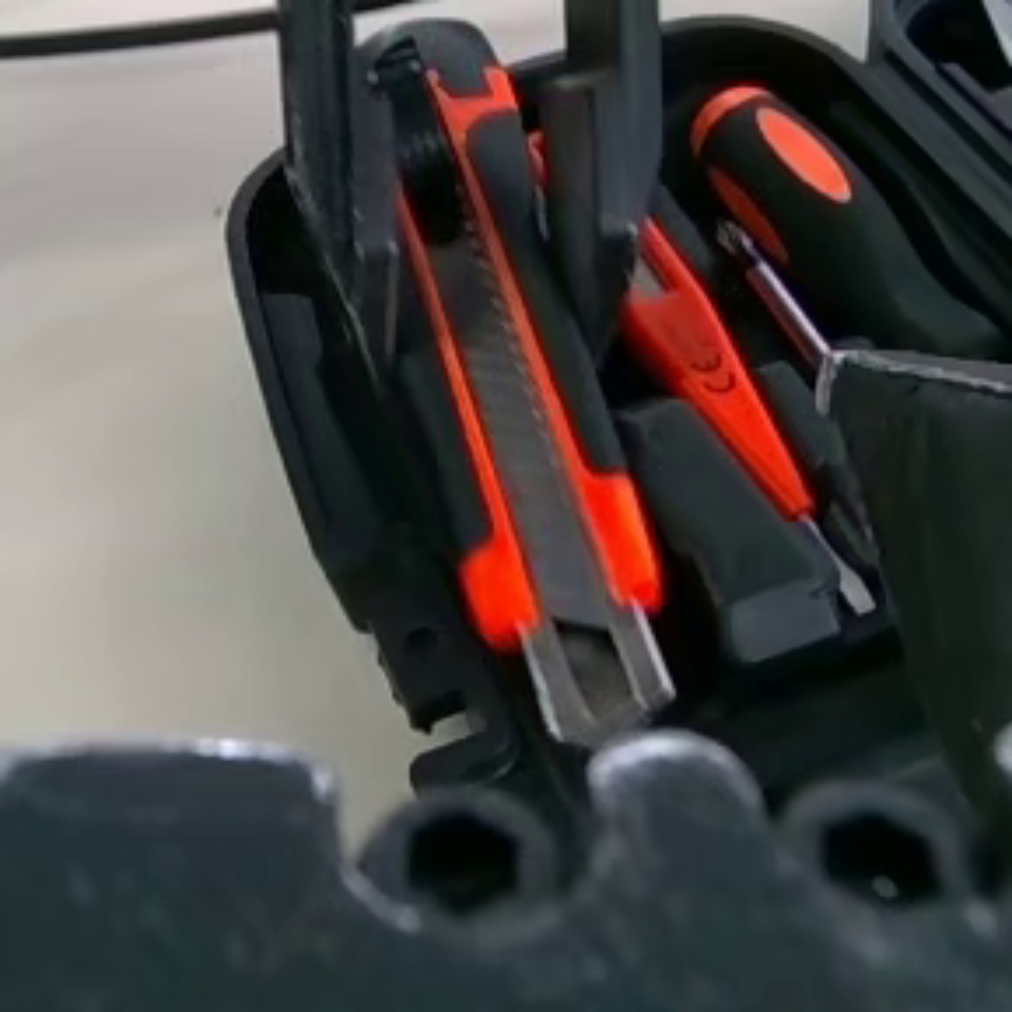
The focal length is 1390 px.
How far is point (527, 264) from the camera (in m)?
0.237
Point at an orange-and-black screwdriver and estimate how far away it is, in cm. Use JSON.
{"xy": [782, 176], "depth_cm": 27.4}
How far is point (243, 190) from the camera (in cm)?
27.9
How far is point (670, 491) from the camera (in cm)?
23.0
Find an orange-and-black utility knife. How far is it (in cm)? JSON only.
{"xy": [491, 362], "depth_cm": 22.6}
